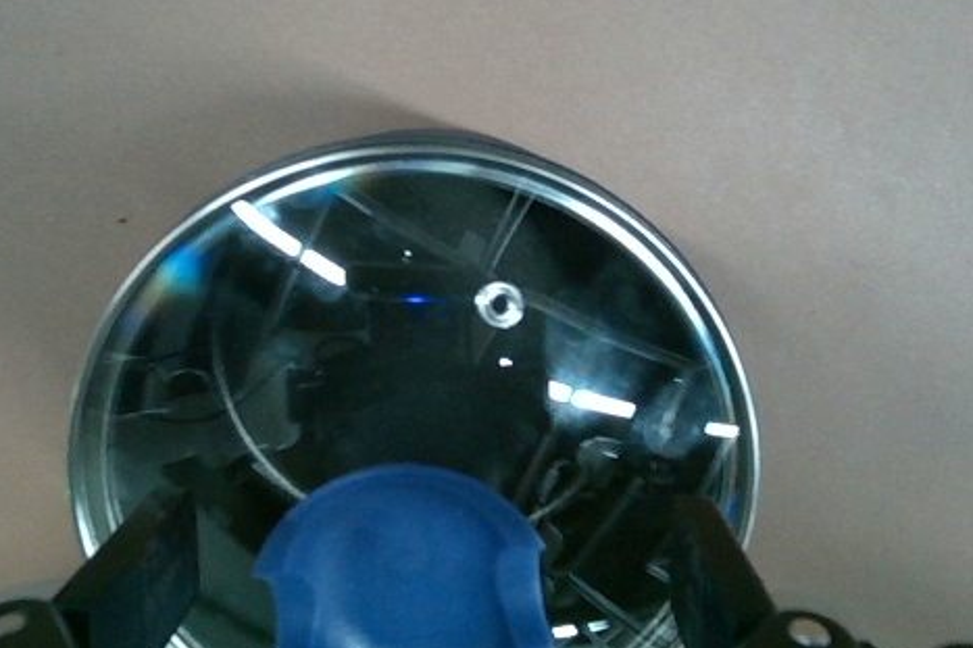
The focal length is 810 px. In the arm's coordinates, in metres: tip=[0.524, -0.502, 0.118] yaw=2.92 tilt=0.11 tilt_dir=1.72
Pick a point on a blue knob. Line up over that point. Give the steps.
Blue knob: pixel (407, 590)
Where the gripper would land: (435, 541)
Gap right in the image ≈ -0.006 m
Gap up in the image ≈ -0.006 m
Image right, in the arm's axes = (cos(yaw), sin(yaw)) = (cos(2.92), sin(2.92)) = (-0.976, 0.220)
Image up, in the arm's axes = (-sin(yaw), cos(yaw)) = (-0.220, -0.976)
Move = gap right · image right + gap up · image up = -0.006 · (-0.976, 0.220) + (-0.006) · (-0.220, -0.976) = (0.007, 0.005) m
Target = tip + move = (0.524, -0.502) + (0.007, 0.005) = (0.531, -0.497) m
Length of the move = √(0.007² + 0.005²) = 0.009 m
Lined up before the move (within 0.02 m)? 0.009 < 0.02, so yes
